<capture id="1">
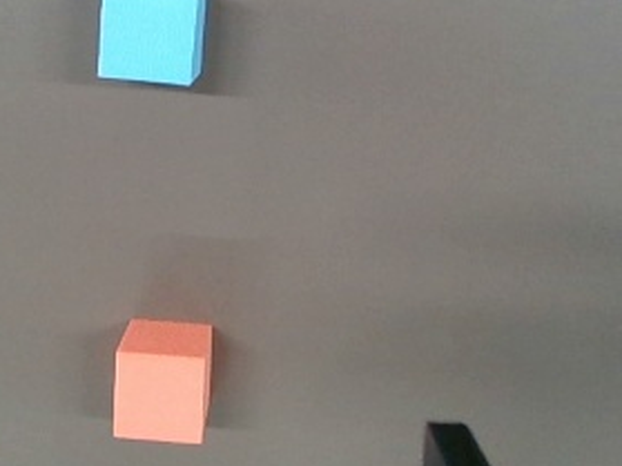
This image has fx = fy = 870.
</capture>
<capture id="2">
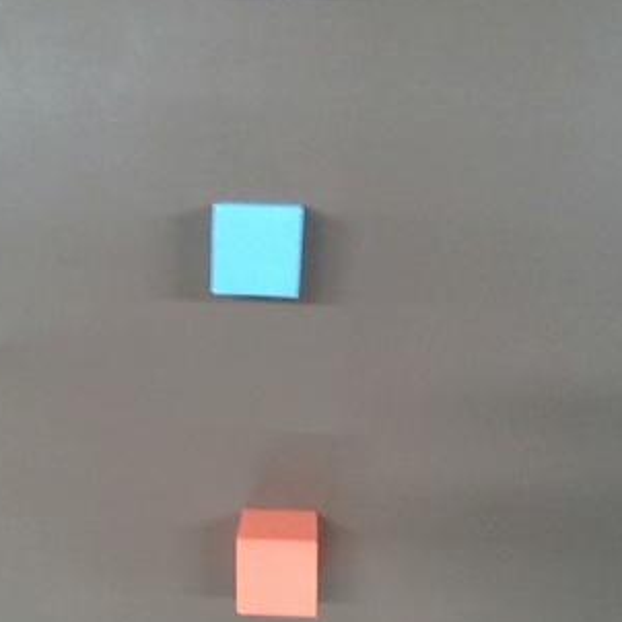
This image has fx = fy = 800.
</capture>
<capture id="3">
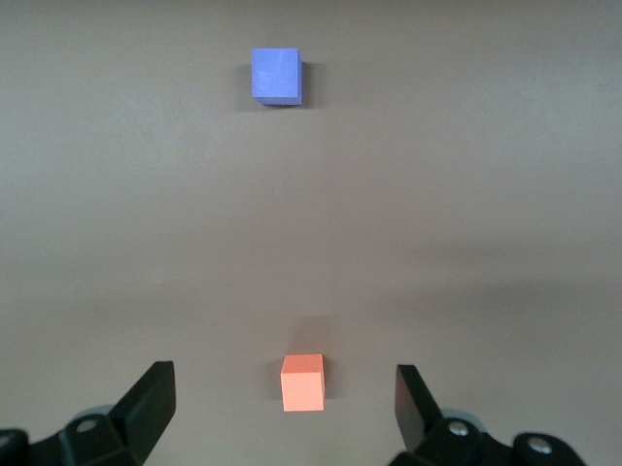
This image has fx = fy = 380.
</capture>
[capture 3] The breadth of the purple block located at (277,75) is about 0.066 m.
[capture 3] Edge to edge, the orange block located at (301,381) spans 0.066 m.
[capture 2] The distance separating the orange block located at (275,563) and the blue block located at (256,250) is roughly 0.235 m.
